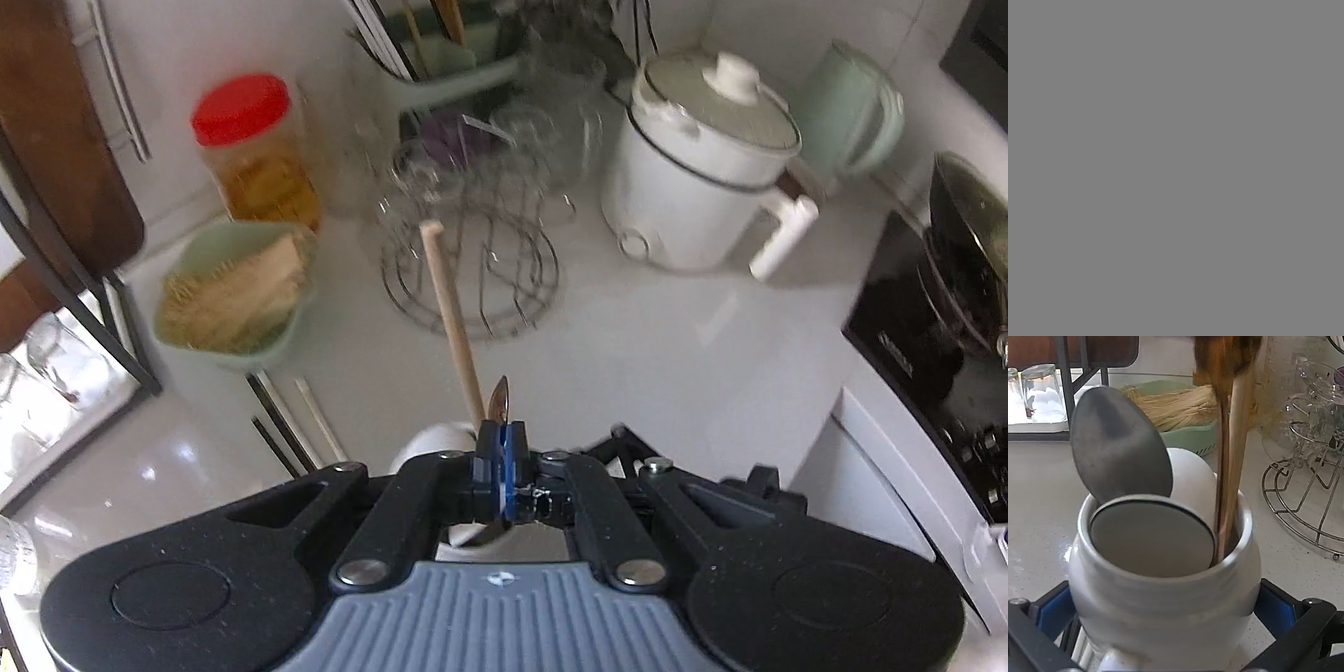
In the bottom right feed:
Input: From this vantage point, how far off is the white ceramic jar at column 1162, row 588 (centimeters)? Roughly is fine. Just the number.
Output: 9
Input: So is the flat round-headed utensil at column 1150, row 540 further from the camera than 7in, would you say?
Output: No.
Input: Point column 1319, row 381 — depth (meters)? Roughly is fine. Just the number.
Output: 0.26
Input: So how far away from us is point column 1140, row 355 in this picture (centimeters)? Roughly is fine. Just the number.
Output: 47
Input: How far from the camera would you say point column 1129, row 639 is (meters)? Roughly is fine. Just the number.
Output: 0.09
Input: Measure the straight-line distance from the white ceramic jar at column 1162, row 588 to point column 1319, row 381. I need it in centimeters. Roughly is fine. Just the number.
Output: 27
